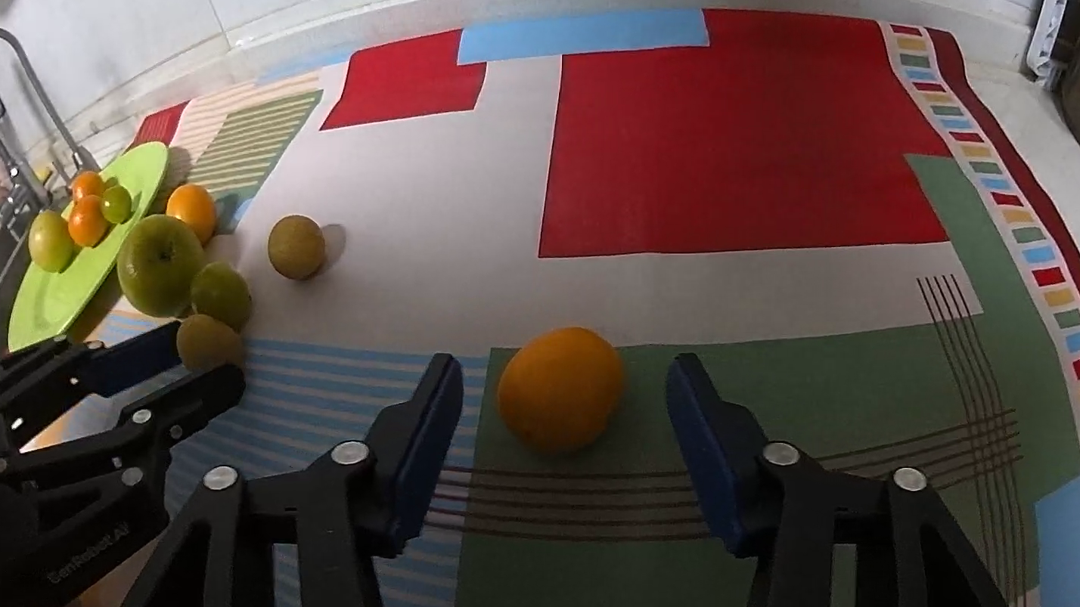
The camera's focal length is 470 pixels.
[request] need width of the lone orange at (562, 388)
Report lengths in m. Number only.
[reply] 0.035
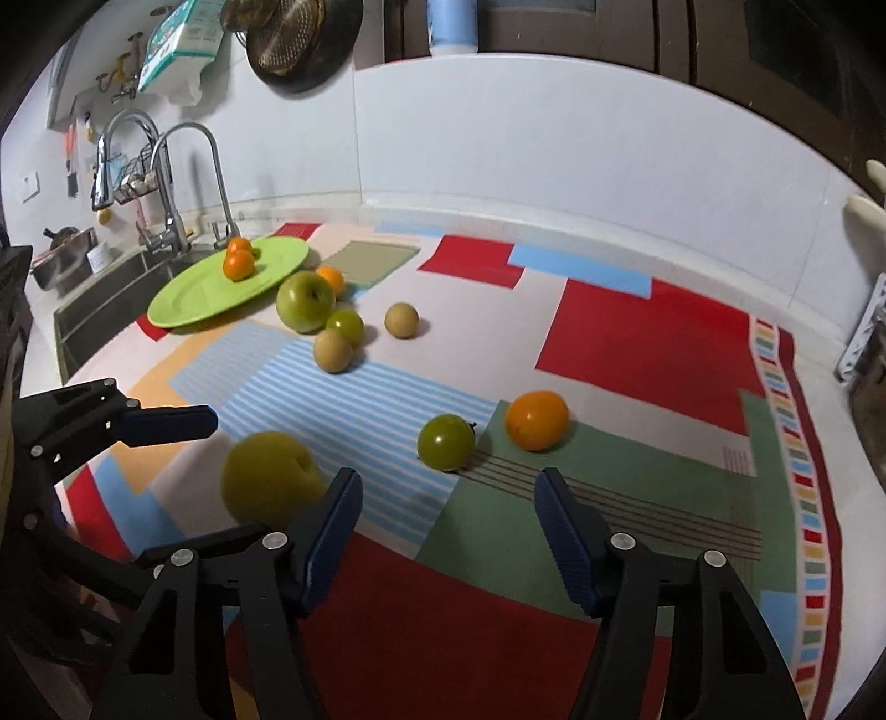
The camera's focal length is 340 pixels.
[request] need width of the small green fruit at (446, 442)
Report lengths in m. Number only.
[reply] 0.027
